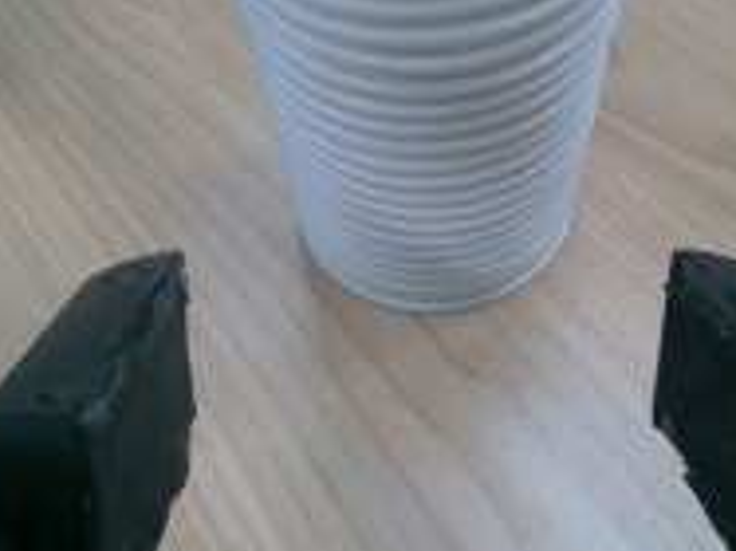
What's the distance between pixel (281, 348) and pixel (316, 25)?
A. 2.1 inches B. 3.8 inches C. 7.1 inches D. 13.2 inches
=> B. 3.8 inches
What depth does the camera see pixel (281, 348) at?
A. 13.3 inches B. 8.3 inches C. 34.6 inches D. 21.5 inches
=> B. 8.3 inches
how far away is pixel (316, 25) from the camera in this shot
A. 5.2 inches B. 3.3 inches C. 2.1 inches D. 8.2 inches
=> A. 5.2 inches
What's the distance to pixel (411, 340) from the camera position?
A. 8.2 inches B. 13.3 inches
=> A. 8.2 inches
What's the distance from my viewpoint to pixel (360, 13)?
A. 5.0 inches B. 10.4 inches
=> A. 5.0 inches
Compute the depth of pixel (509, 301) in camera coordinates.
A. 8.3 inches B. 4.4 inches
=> A. 8.3 inches
